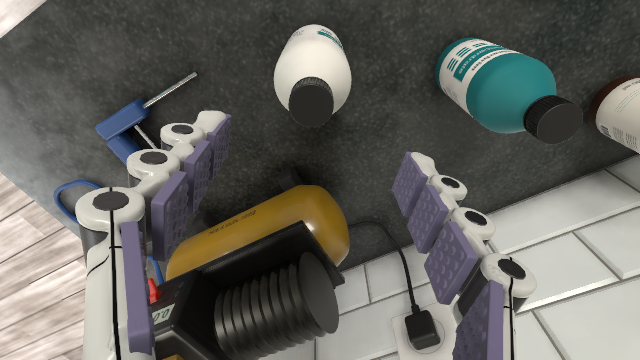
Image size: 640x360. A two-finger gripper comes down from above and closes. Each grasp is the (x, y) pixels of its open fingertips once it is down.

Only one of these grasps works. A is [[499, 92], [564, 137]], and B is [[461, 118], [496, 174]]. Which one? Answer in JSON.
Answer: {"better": "A", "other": "misses"}

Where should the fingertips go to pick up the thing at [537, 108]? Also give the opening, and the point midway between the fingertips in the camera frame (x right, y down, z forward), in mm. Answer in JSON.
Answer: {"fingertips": [[505, 145], [583, 95]], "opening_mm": 68, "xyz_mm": [190, -50, 285]}

